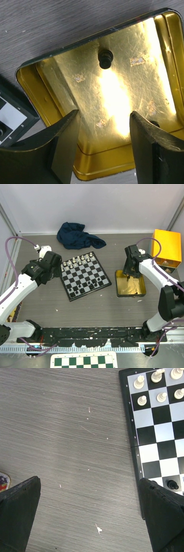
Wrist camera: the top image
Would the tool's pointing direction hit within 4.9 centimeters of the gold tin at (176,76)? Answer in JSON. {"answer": false}
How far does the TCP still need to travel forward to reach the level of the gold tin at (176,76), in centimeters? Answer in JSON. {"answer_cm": 7.1}
